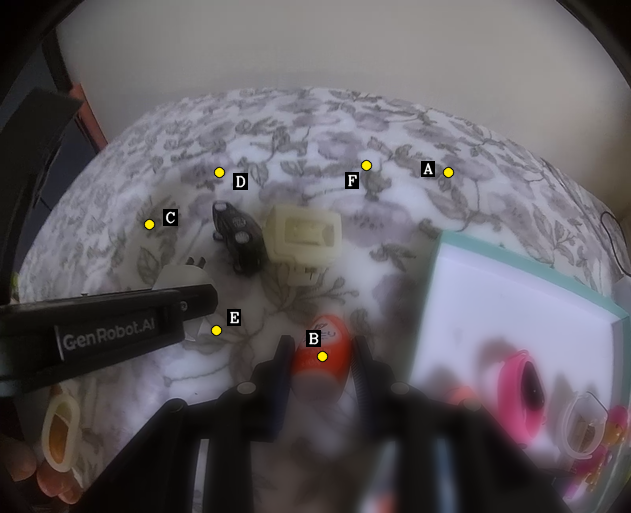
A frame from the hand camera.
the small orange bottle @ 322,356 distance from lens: 9.4 cm
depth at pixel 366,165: 23.4 cm
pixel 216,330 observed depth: 16.2 cm
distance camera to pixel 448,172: 22.6 cm
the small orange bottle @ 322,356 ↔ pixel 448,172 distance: 23.5 cm
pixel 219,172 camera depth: 26.0 cm
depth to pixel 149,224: 23.2 cm
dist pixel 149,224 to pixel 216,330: 16.5 cm
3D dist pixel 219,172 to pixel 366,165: 16.6 cm
